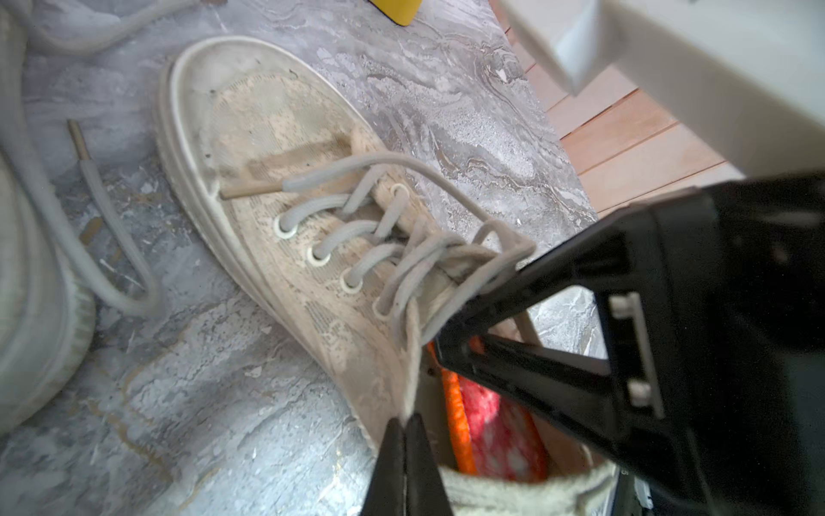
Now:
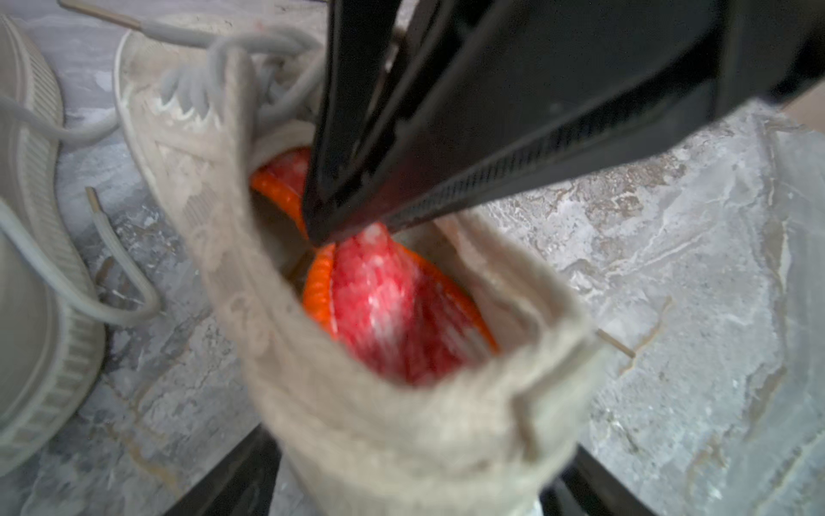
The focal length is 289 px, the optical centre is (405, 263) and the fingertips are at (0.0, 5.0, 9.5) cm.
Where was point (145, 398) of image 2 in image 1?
[134, 382]
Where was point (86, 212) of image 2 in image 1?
[66, 151]
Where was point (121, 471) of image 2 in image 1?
[106, 448]
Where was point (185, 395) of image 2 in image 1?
[176, 384]
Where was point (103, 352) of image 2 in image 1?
[93, 329]
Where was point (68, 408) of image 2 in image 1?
[60, 386]
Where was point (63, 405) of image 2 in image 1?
[59, 384]
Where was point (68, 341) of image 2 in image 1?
[74, 323]
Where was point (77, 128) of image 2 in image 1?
[54, 25]
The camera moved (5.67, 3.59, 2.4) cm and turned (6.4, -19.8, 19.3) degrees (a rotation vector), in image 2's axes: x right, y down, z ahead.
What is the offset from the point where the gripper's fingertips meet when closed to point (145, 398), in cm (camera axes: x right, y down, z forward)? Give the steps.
Match in image 1: (134, 382)
Lens distortion: small
With the camera's turn undone = (134, 382) rotated by (-6.4, 19.8, -19.3) degrees = (317, 451)
Disparity in x = 317 - 145 = 172 px
Pixels from centre = 317 - 405 = -88 px
Depth = (focal length * move right - pixels from centre * move ahead) / disparity = (289 * 5.67 - (-88) * 2.4) / 172 = (1638.63 - (-211.2)) / 172 = 1849.83 / 172 = 10.8 cm
Right of the camera: about -9.7 cm
Down from the camera: about 4.7 cm
Offset = (right, down, depth) - fingertips = (-9.7, 4.7, 10.8) - (0.0, 5.0, 9.5) = (-9.7, -0.3, 1.3) cm
Would the fingertips close on that exact spot? no
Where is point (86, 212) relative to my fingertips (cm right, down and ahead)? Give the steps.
Match in image 1: (66, 151)
Lens distortion: small
With the camera's turn undone = (66, 151) rotated by (-6.4, 19.8, -19.3) degrees = (234, 282)
Disparity in x = 234 - 86 = 148 px
Pixels from centre = 234 - 405 = -171 px
Depth = (focal length * move right - pixels from centre * move ahead) / disparity = (289 * 5.67 - (-171) * 2.4) / 148 = (1638.63 - (-410.4)) / 148 = 2049.03 / 148 = 13.8 cm
Right of the camera: about -15.2 cm
Down from the camera: about -2.3 cm
Offset = (right, down, depth) - fingertips = (-15.2, -2.3, 13.8) - (0.0, 5.0, 9.5) = (-15.2, -7.3, 4.3) cm
Would the fingertips close on that exact spot? no
